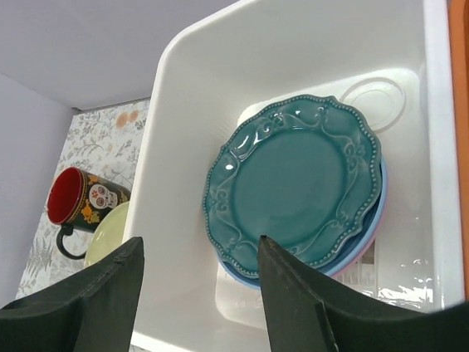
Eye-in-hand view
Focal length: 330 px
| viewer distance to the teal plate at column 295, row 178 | 354 millimetres. |
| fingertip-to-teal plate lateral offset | Right 100 millimetres. |
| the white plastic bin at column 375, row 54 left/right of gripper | Right. |
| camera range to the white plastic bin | 347 millimetres. |
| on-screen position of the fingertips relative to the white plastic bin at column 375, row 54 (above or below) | Below. |
